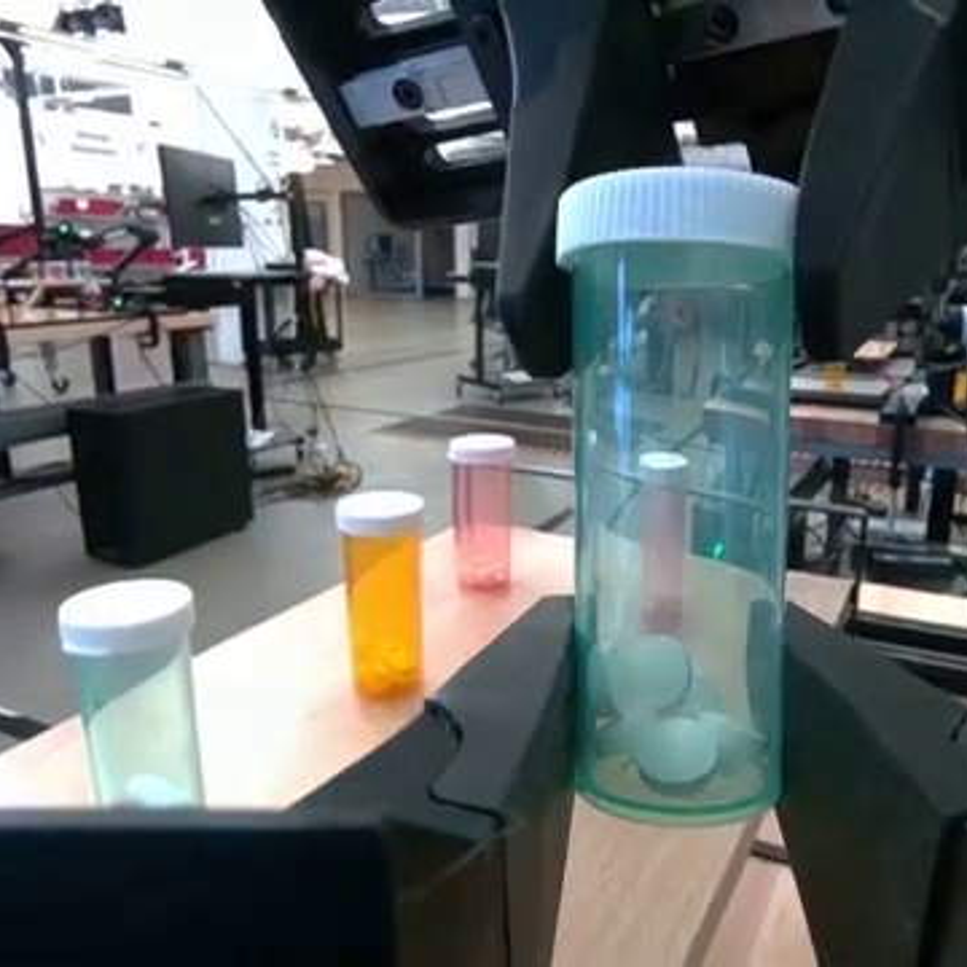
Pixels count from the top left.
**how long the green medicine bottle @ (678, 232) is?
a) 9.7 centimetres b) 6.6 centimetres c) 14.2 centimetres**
b

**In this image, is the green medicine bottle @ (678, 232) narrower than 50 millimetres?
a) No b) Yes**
b

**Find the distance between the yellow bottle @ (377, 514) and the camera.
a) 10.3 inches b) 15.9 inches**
a

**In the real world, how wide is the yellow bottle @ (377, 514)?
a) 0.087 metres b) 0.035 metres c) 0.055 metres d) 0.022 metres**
d

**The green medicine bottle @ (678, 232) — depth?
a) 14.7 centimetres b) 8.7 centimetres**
b

